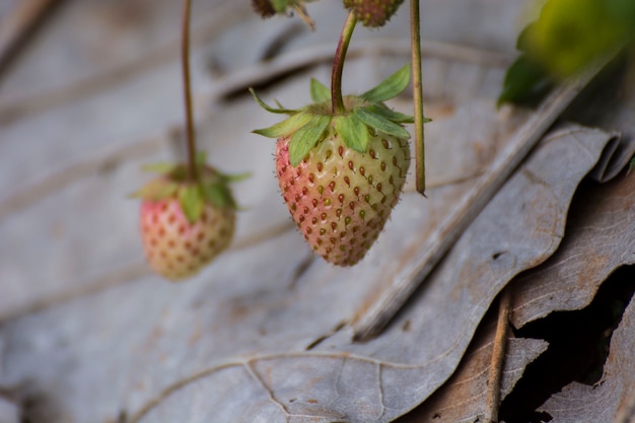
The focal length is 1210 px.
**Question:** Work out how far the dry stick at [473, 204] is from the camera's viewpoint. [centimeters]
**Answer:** 21.4 cm.

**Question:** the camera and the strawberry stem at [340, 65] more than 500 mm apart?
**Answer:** No.

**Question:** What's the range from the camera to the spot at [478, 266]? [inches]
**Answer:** 8.0 in.

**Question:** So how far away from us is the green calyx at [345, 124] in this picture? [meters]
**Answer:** 0.194 m.

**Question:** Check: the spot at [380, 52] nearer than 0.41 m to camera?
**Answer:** Yes.

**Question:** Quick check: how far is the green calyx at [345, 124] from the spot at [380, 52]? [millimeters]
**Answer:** 82 mm.

